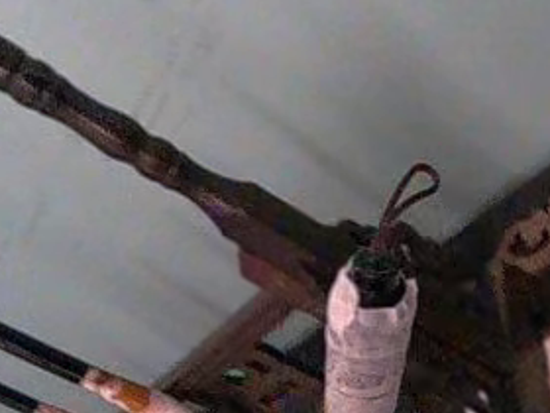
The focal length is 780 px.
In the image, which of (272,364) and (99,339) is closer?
(272,364)

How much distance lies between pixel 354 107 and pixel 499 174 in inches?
3.08

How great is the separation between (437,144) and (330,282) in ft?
0.453

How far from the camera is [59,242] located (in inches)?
17.81

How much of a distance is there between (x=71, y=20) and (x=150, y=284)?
183 mm

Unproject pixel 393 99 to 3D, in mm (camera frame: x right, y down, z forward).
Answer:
(53, -48, 341)

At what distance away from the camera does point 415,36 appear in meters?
0.315

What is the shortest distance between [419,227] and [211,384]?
0.485 ft

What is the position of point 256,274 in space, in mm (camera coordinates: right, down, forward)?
(-6, 21, 248)

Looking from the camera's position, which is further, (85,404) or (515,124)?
(85,404)

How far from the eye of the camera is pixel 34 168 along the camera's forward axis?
16.12 inches

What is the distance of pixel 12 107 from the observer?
38.0 cm

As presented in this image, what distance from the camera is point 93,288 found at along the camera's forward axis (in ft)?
1.575

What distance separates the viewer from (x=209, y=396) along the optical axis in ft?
1.006

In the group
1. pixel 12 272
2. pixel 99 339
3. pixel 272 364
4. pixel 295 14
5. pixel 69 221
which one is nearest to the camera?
pixel 272 364

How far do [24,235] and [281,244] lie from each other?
0.851 ft

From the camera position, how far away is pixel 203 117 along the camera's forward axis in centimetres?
36.6

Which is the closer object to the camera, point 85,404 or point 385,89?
point 385,89

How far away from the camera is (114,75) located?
1.165ft

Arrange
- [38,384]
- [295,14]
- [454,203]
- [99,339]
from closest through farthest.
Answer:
[295,14] < [454,203] < [99,339] < [38,384]

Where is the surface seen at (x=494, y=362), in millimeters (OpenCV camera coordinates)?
(75, 54, 264)

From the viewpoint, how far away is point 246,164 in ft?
1.256

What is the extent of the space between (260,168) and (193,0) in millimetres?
96
